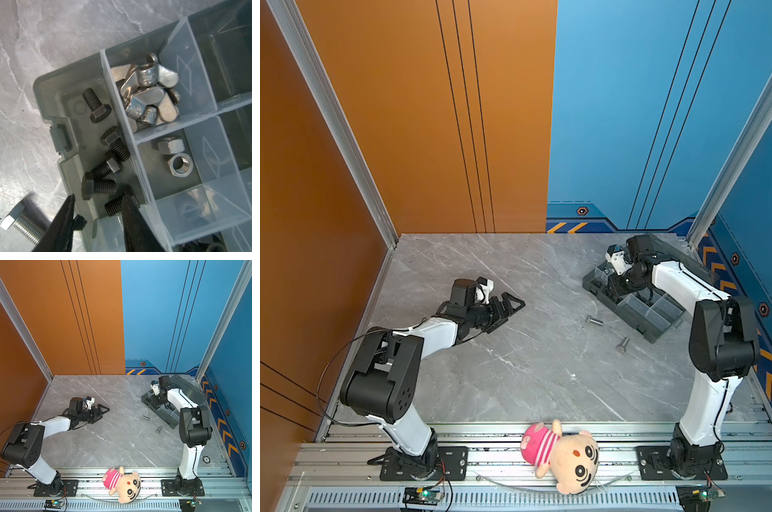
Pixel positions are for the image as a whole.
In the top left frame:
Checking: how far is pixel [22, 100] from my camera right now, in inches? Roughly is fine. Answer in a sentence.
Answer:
In this image, the depth of pixel [22, 100] is roughly 6in.
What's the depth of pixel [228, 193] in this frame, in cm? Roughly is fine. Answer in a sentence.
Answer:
Seen from the camera, pixel [228, 193] lies at a depth of 13cm.
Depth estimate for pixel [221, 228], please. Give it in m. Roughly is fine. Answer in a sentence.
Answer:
The range from the camera to pixel [221, 228] is 0.12m.
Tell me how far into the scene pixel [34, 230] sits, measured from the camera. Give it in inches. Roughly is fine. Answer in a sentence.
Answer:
The distance from the camera to pixel [34, 230] is 6in.
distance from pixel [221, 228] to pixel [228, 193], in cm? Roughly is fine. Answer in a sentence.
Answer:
distance from pixel [221, 228] to pixel [228, 193] is roughly 3cm
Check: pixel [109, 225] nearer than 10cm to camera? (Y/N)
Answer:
N
